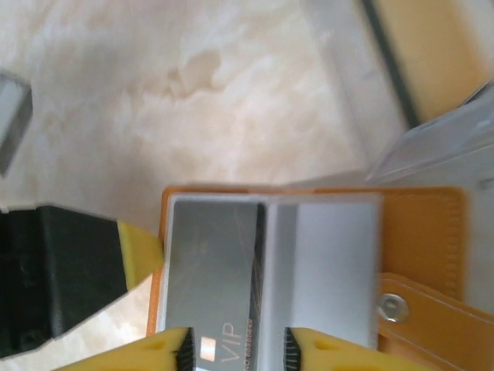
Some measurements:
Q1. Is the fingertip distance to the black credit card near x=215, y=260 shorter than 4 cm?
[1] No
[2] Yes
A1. 1

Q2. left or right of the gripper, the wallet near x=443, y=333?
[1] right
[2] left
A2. 1

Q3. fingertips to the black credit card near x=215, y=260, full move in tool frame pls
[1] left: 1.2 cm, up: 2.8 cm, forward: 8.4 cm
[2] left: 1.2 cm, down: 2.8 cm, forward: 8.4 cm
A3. 2

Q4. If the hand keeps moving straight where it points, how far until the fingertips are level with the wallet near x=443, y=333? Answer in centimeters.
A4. 1.9 cm

